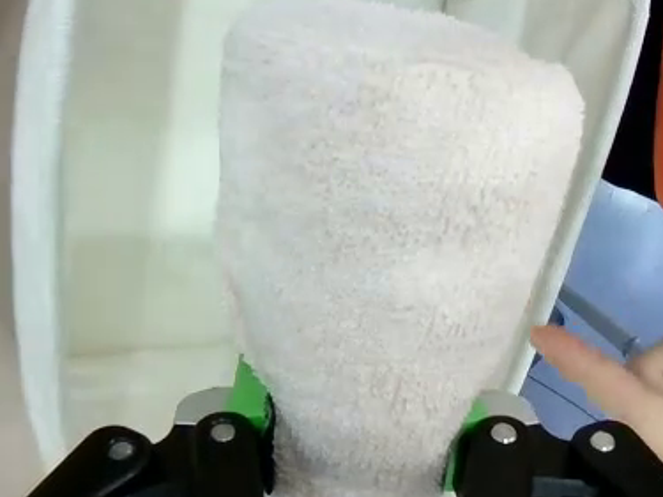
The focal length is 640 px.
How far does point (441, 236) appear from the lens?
9.6 centimetres

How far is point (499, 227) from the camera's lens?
0.097 meters

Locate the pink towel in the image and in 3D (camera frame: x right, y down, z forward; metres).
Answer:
(396, 237), at (0.010, -0.002, 0.096)

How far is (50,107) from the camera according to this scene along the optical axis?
0.153 m

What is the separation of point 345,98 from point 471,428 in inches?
2.46

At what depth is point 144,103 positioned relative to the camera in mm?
283

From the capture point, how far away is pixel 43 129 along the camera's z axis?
0.157 metres

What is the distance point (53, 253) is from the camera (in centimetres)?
17.4

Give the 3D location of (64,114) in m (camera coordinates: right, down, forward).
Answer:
(-0.071, -0.034, 0.157)

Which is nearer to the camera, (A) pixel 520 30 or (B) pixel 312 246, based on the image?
(B) pixel 312 246

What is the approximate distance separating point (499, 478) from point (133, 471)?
58mm

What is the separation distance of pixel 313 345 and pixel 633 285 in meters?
2.211

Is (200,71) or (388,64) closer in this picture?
(388,64)

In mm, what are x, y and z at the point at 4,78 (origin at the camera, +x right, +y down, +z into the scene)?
(-143, -71, 247)

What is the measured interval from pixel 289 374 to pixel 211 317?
256 mm

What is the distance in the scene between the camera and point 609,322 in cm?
208.3

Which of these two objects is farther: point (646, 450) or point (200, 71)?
point (200, 71)

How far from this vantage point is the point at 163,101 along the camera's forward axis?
287 mm
